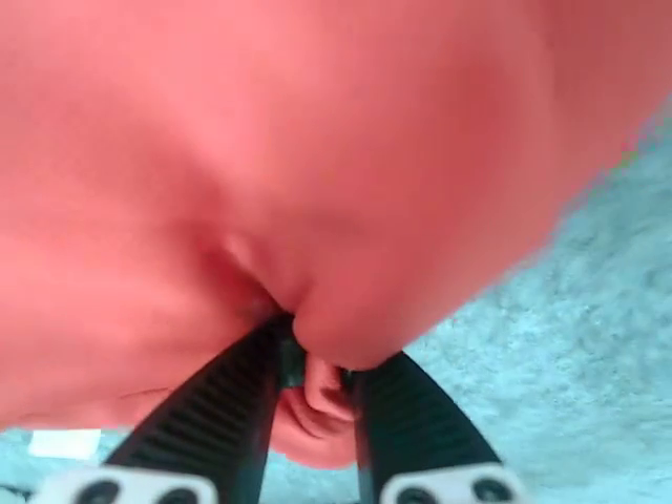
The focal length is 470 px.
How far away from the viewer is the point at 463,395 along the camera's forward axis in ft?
0.52

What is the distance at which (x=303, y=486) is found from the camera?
0.22 meters

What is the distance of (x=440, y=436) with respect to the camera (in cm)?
8.8

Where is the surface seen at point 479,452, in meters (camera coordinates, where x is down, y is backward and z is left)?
(0.035, -0.084, -0.023)

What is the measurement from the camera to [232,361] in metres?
0.11

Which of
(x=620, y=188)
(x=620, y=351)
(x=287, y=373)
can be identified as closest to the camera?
(x=620, y=188)

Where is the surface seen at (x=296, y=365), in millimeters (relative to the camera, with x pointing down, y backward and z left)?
(29, -120, 13)

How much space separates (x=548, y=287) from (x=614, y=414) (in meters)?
0.10

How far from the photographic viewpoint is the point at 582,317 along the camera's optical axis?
12.9 cm

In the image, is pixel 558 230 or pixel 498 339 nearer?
pixel 558 230

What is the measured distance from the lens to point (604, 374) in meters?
0.16

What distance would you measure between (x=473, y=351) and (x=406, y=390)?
43 mm

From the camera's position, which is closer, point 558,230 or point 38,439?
point 558,230

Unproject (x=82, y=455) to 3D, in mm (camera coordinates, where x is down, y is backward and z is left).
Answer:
(72, -168, 93)

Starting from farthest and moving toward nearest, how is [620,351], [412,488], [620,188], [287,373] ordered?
[620,351] > [287,373] > [620,188] > [412,488]

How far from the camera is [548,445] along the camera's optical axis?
203mm

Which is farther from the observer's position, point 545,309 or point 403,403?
point 545,309

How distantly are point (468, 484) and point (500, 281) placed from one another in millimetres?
52

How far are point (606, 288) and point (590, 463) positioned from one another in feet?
0.49

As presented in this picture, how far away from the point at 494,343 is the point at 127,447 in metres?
0.10

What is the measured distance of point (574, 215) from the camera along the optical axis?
0.10m

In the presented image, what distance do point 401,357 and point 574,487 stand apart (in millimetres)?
198

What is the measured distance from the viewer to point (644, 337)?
140 millimetres
